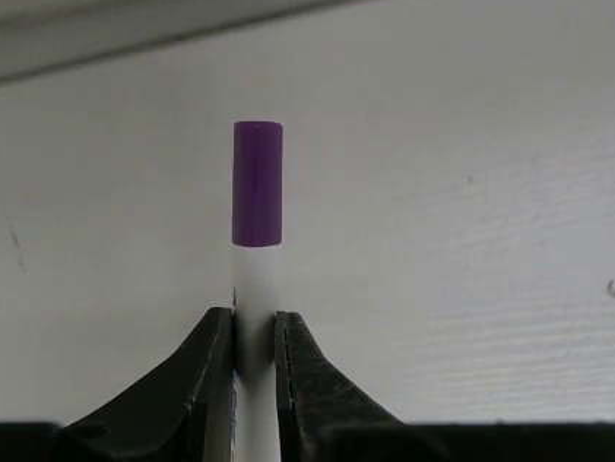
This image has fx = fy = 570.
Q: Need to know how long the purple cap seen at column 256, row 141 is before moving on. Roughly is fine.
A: About 29 millimetres.
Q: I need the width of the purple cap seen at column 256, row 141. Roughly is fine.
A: About 12 millimetres.
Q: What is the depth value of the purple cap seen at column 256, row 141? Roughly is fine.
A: About 135 millimetres.
